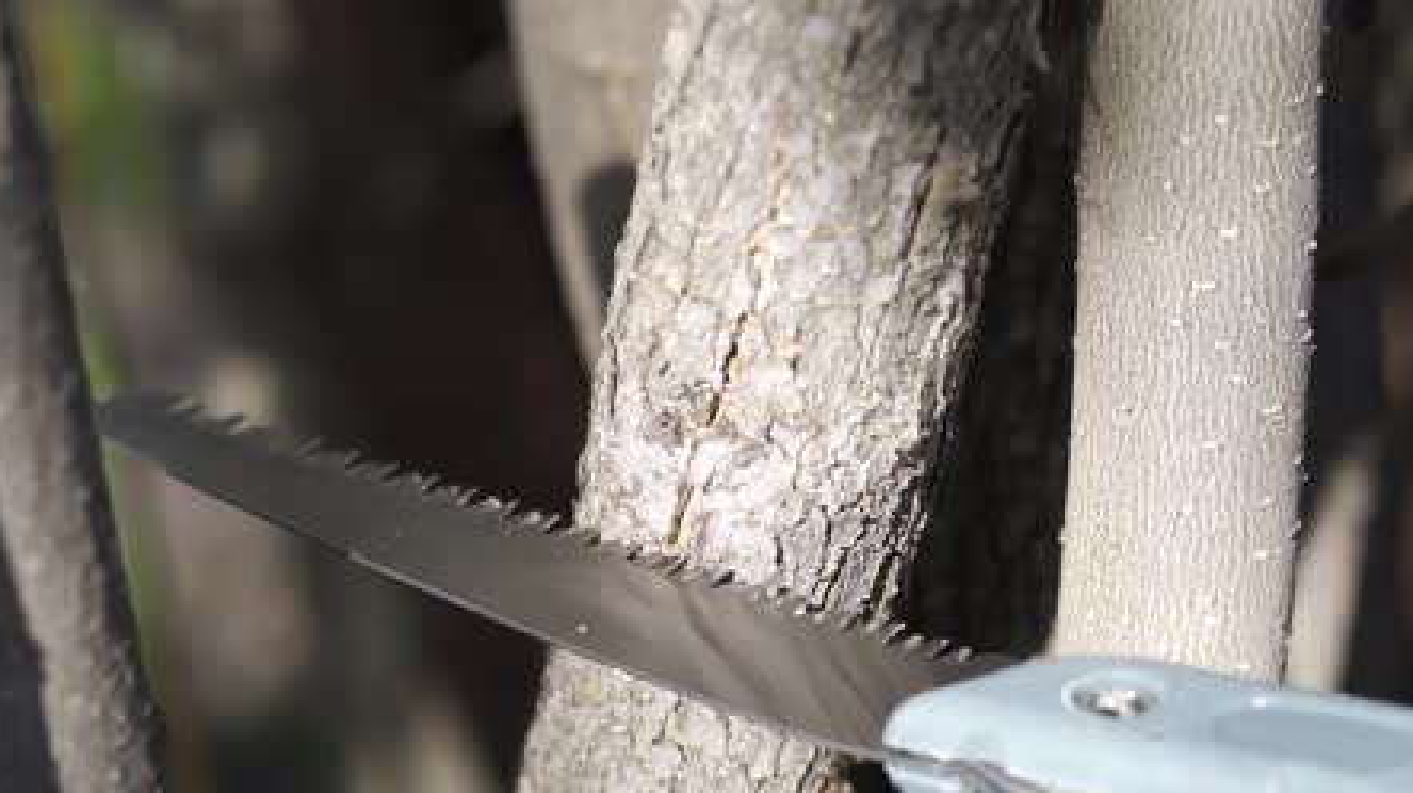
1. Can you tell how far the serrated saw teeth at (561, 586) is from the camera?
22 inches
2. How long is the serrated saw teeth at (561, 586), measured along its longest visible side?
6 inches
